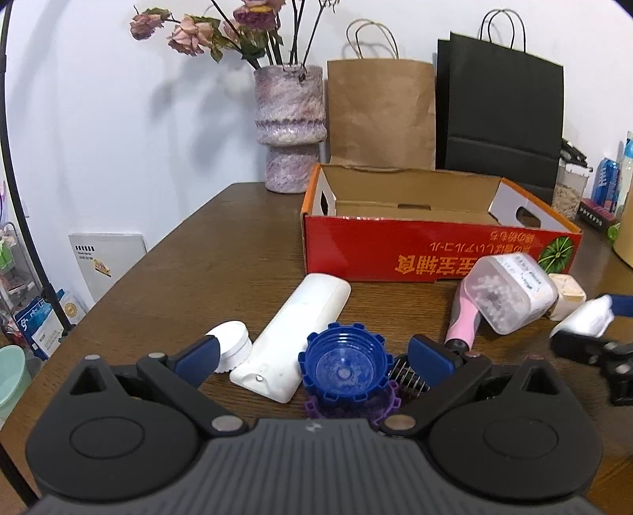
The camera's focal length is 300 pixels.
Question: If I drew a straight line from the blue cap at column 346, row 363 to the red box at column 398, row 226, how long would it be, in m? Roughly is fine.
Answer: 0.14

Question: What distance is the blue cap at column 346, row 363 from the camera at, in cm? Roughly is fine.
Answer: 17

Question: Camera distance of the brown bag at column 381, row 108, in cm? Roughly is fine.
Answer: 48

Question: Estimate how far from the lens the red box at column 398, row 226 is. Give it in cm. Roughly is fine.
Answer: 25

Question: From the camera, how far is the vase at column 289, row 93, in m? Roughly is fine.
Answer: 0.44

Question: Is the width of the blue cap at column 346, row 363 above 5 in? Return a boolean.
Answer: false

